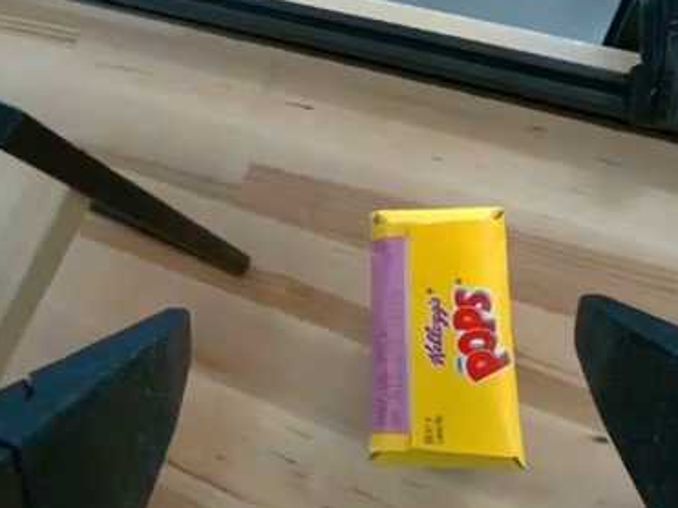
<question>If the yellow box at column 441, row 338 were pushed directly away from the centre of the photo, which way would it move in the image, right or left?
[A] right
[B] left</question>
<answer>A</answer>
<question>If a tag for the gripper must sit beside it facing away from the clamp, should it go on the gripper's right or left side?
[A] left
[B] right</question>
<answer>A</answer>
